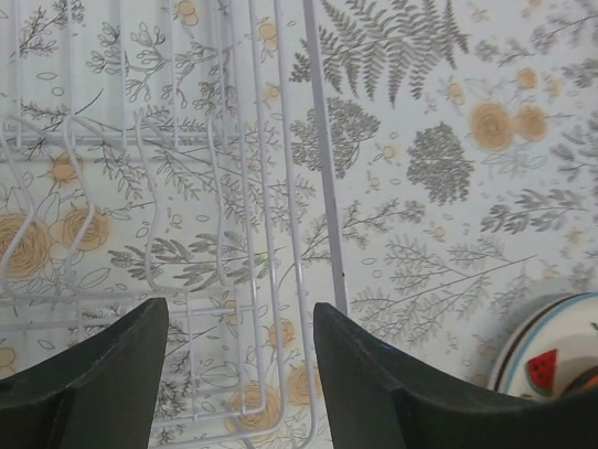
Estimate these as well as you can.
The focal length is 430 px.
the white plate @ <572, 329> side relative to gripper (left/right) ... right
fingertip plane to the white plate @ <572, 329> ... 8.8 centimeters
